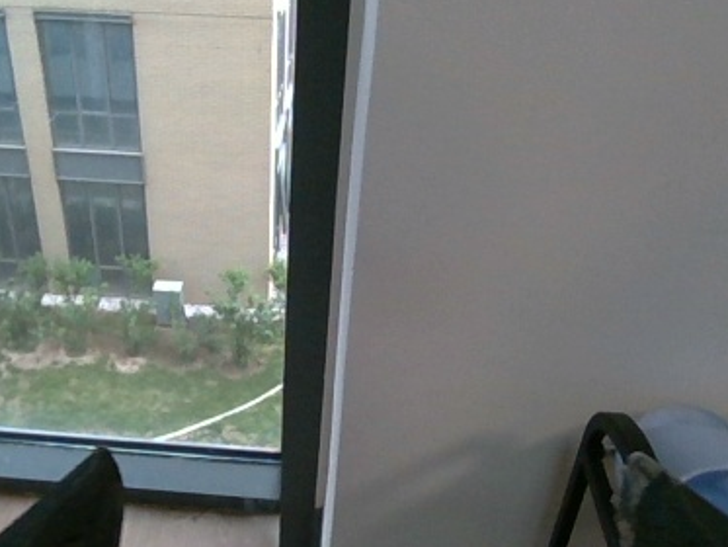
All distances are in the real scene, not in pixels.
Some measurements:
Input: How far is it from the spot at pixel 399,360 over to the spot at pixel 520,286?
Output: About 4.5 inches, straight-line.
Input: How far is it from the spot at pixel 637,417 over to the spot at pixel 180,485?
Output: About 30.1 inches, straight-line.
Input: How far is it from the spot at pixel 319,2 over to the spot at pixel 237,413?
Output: About 27.9 inches, straight-line.
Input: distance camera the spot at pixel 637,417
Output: Somewhere near 26.2 inches.
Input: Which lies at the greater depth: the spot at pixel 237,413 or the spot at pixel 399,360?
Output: The spot at pixel 237,413, I'd say.
